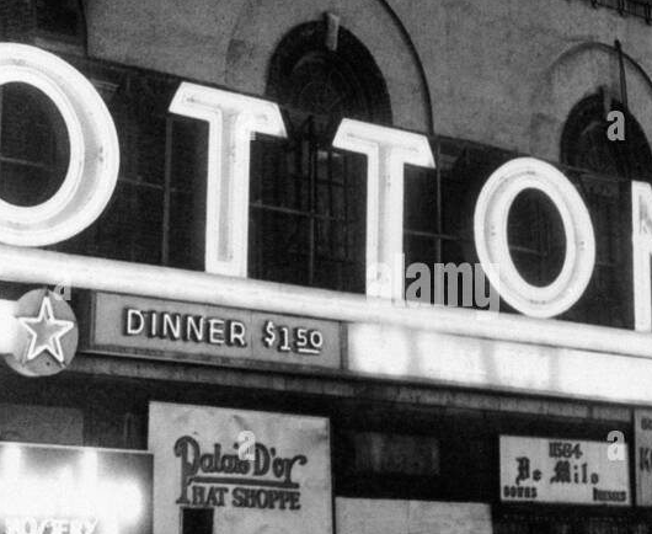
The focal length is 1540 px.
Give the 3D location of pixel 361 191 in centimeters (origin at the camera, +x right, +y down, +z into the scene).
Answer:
(40, -85, 1753)

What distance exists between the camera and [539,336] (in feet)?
59.7

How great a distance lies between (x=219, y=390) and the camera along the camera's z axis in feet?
53.9

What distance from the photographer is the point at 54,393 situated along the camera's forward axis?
1556 centimetres

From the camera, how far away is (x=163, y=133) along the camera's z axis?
635 inches

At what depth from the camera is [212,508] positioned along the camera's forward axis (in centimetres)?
1591

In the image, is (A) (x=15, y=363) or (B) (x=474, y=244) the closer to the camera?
(A) (x=15, y=363)

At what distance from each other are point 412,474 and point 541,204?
3.90 m

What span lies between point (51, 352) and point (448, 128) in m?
6.30

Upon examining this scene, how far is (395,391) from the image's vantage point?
1753cm

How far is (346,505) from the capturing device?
673 inches

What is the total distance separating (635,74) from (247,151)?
7.00m

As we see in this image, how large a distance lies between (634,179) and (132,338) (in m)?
8.15

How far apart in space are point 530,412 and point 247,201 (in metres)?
4.81

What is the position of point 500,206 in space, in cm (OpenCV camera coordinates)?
(206, -72, 1818)

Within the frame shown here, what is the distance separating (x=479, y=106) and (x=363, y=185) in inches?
100

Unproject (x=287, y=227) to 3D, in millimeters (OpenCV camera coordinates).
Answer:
(-425, -441, 17287)

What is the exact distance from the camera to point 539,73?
19.9 metres

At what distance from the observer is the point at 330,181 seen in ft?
58.3
